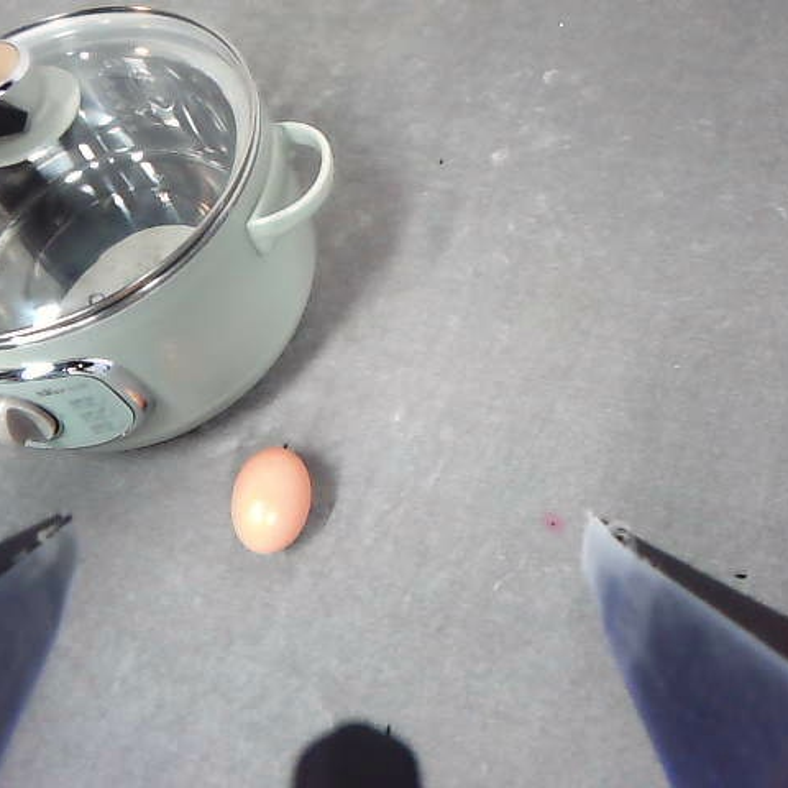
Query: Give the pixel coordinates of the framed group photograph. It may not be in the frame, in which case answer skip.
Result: skip
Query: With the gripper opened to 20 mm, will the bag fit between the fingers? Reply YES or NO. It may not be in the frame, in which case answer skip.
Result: skip
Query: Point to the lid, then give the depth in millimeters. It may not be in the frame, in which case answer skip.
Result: x=123, y=183, 481 mm
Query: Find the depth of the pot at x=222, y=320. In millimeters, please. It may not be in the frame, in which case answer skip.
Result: 380
